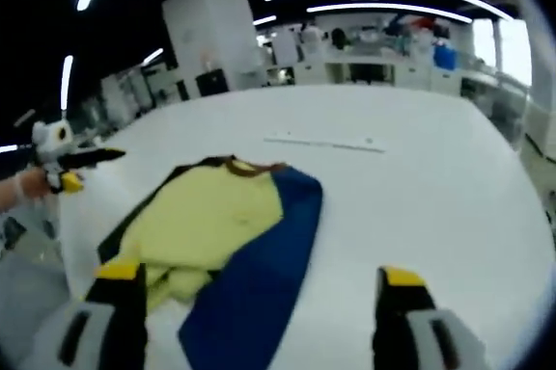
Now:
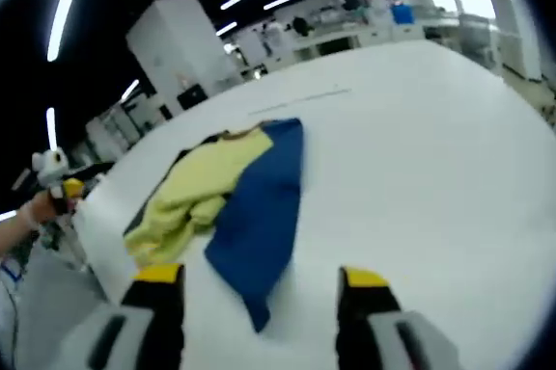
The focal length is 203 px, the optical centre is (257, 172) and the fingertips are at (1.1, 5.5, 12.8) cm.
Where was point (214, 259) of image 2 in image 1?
[187, 345]
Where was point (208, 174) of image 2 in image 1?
[200, 221]
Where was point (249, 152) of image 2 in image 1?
[252, 210]
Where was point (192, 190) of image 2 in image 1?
[176, 245]
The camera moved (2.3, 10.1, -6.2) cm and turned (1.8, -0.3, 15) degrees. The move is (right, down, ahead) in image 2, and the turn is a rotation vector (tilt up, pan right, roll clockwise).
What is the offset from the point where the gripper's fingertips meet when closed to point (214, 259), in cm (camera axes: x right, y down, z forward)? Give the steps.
Same point in image 1: (187, 345)
Lens distortion: too large to triangulate
Depth ~ 20.3 cm
Right of the camera ~ -4.6 cm
Down from the camera ~ 9.5 cm
Offset = (right, down, depth) - fingertips = (-4.6, 9.5, 20.3) - (1.1, 5.5, 12.8) = (-5.7, 4.0, 7.5) cm
Would the fingertips close on that exact spot? no
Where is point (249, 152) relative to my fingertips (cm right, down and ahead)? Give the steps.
Same point in image 1: (252, 210)
Lens distortion: small
Corrected for the turn = (252, 210) rotated by (-1.8, 0.3, -15) degrees = (264, 216)
Disparity in y = 216 - 152 = 64 px
Pixels from centre = 216 - 172 = 44 px
Depth = (focal length * move down - pixels from centre * move ahead) / disparity = (203 * 10.1 - 44 * (-6.2)) / 64 = (2050.3 - (-272.8)) / 64 = 2323.1 / 64 = 36.3 cm
Right of the camera = (x - centre x) * depth / focal length = (249 - 257) * 36.3 / 203 = -1.4 cm
Down from the camera = (y - centre y) * depth / focal length = (152 - 172) * 36.3 / 203 = -3.6 cm
Offset = (right, down, depth) - fingertips = (-1.4, -3.6, 36.3) - (1.1, 5.5, 12.8) = (-2.5, -9.1, 23.5) cm
Would the fingertips close on that exact spot? no
